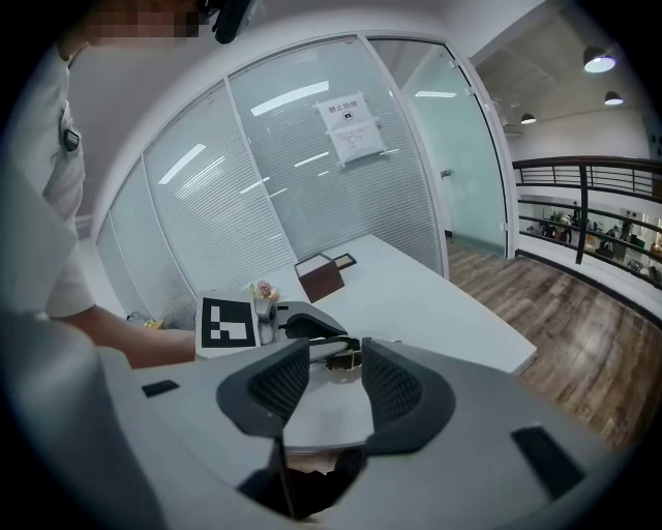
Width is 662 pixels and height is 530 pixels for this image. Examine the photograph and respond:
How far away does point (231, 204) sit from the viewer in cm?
95.2

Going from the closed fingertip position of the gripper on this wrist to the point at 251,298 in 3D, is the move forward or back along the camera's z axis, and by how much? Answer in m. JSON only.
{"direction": "forward", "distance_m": 0.064}

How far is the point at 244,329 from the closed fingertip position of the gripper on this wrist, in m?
0.094

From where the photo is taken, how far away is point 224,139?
0.798 m

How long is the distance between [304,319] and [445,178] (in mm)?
2467

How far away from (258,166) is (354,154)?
2.097 feet

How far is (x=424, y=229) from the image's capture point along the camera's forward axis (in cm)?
107.0

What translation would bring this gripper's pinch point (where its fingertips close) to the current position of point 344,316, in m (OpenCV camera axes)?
(0.032, 0.078, 0.271)

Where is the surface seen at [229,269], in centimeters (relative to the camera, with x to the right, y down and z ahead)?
(-83.9, 4.8, 110.4)

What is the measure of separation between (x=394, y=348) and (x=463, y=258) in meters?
2.194

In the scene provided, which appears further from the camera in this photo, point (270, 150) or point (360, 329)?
point (270, 150)

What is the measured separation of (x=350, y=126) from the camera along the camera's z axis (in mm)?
817

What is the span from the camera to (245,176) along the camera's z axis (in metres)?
0.899

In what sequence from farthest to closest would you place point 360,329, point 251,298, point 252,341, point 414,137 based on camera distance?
point 414,137 > point 360,329 > point 251,298 > point 252,341

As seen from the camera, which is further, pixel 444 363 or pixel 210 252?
pixel 210 252

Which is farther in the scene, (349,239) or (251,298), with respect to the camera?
(349,239)

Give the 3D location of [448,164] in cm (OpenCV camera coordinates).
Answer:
(142.8, -125.2, 151.3)

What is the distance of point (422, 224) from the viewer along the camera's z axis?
1056mm

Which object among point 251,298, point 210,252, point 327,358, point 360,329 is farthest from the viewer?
point 210,252

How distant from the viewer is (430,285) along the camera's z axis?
1.147 feet

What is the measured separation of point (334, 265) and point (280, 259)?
71.8cm

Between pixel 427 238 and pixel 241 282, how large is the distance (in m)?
1.500

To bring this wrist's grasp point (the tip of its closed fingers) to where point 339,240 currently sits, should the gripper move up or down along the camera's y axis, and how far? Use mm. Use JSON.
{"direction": "up", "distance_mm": 212}

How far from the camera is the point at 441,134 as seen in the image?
1316mm

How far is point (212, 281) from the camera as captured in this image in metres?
1.131

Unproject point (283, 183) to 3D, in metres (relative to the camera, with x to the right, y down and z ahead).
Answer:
(-0.334, -0.524, 0.936)

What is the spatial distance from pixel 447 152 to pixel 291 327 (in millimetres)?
2364
